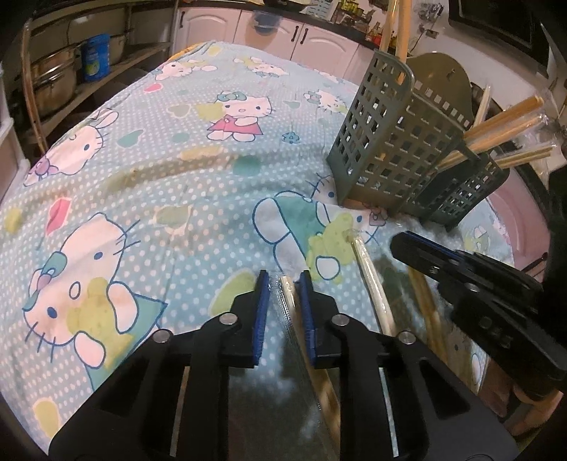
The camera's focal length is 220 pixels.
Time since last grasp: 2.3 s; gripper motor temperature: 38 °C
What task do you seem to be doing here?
Picking up chopstick-like sticks
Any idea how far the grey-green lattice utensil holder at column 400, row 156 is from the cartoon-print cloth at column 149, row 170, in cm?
19cm
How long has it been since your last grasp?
It has been 2.3 seconds since my last grasp.
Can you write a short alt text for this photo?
A black gripper reaches over a cartoon-print tablecloth with loose wooden sticks and a lattice utensil holder.
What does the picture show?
It shows a kitchen table covered with a pale blue cartoon cat cloth, where a black gripper is positioned at a light-coloured stick near a grey-green holder with more sticks in it.
